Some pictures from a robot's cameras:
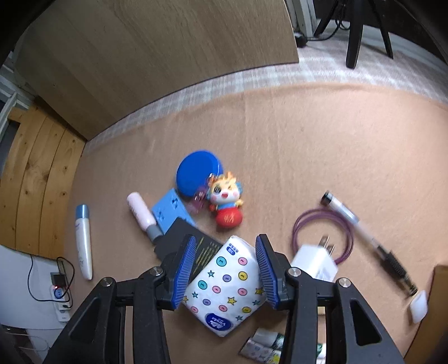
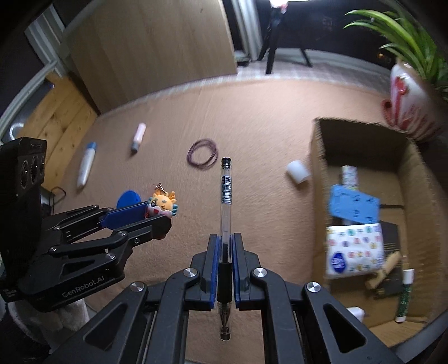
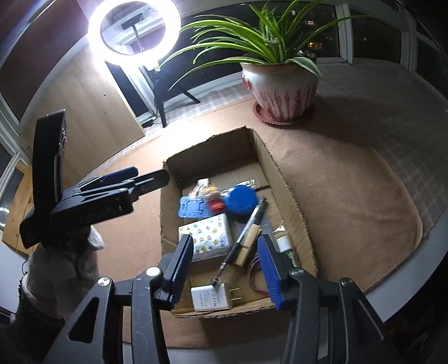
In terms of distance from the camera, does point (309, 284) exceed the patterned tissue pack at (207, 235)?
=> no
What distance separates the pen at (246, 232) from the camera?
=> 23.1cm
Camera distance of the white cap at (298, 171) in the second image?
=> 20.7cm
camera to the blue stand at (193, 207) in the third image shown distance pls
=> 27.1cm
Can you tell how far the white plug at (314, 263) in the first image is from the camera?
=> 9.0cm
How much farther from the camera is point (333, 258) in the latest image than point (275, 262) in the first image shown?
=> 10.5cm
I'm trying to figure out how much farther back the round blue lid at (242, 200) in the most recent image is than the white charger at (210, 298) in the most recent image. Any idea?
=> 6.8cm
